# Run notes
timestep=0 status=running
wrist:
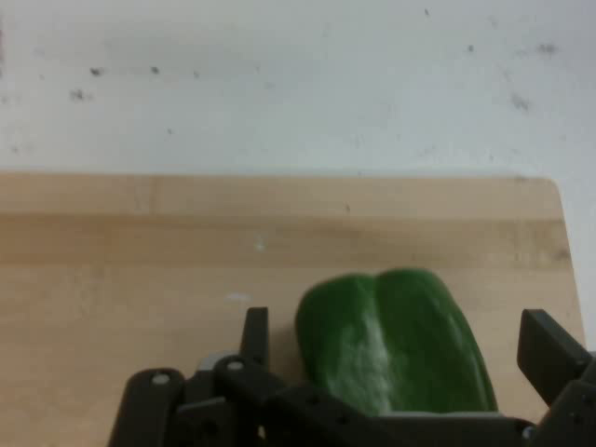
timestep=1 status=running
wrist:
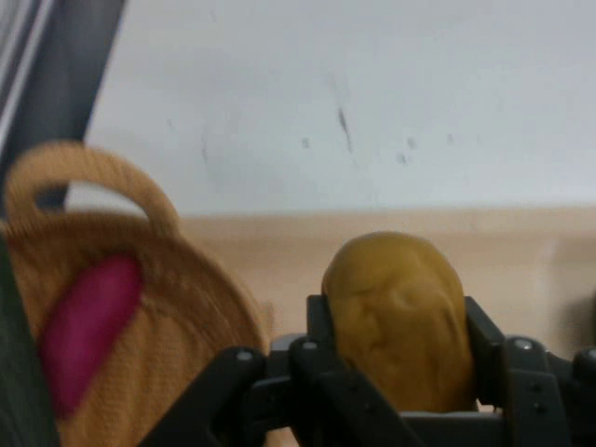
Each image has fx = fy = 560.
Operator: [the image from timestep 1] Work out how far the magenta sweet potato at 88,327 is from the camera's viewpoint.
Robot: 0.355 m or so.
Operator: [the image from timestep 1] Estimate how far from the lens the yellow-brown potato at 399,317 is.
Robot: The camera is 0.150 m from the yellow-brown potato at 399,317.
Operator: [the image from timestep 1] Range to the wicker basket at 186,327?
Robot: Around 0.382 m.
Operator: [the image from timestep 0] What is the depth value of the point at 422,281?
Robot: Maybe 0.207 m.
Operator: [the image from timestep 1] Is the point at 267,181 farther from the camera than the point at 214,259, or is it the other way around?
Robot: The point at 267,181, it's more distant.
